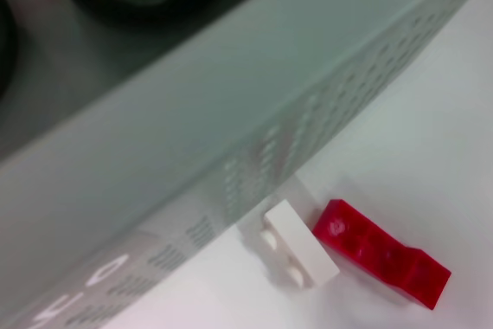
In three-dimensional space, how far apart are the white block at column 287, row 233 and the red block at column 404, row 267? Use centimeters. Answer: 4.3 centimeters
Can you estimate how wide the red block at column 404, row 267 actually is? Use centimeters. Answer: Roughly 1.5 centimeters.
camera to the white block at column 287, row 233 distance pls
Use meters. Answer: Estimated at 0.181 meters.
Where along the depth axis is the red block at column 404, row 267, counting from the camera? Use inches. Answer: That's 7.3 inches.
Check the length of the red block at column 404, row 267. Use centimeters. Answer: Roughly 4.8 centimeters.
